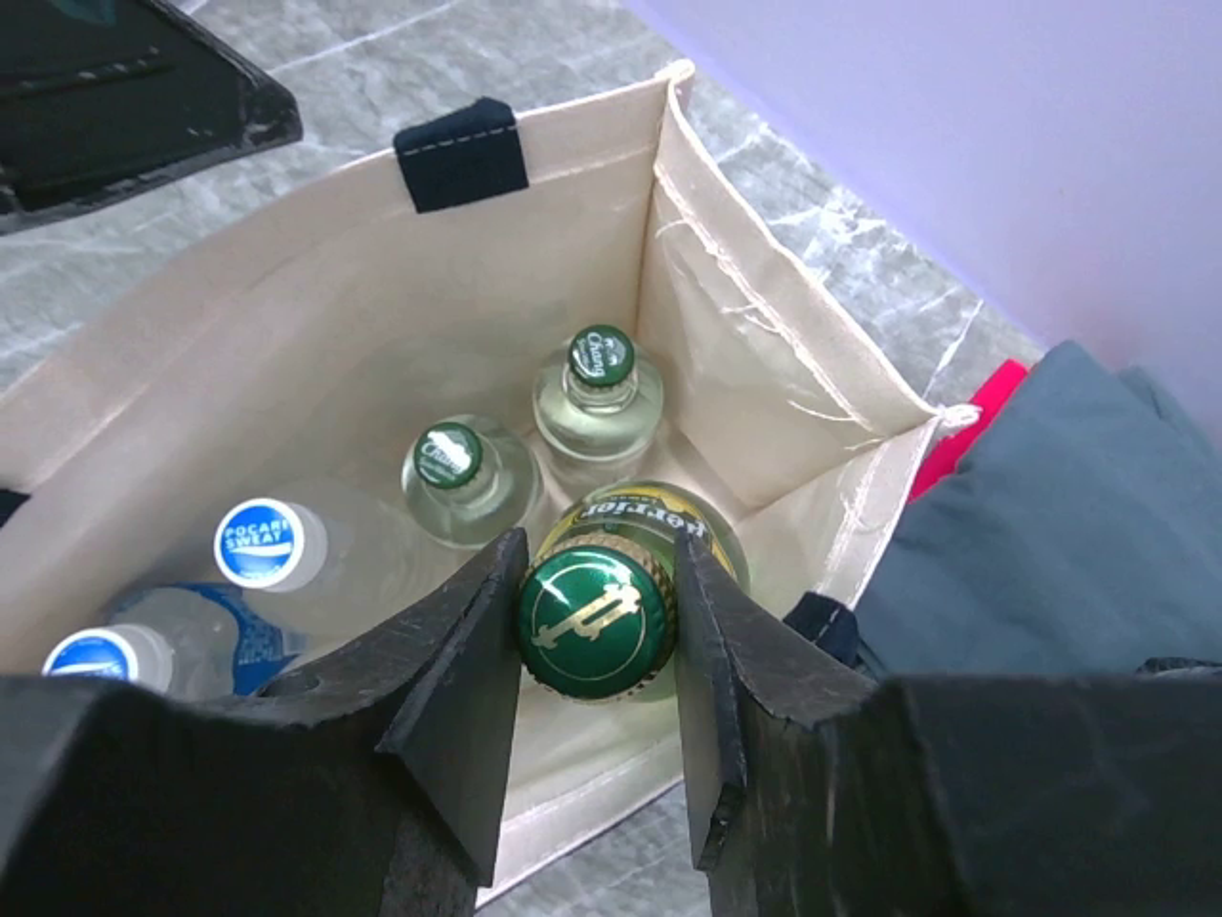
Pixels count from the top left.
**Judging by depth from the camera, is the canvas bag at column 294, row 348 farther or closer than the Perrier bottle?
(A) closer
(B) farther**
(B)

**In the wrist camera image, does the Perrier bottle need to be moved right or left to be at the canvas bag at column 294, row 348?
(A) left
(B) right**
(A)

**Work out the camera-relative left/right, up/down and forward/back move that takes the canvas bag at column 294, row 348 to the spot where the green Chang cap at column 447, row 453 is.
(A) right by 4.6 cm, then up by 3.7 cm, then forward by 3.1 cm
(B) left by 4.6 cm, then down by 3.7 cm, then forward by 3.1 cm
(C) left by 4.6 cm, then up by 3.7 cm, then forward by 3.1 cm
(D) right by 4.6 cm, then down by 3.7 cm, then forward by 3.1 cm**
(D)

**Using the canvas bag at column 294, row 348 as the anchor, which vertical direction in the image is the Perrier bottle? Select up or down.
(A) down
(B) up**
(A)

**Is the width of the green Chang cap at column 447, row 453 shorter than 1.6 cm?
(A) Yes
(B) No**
(B)

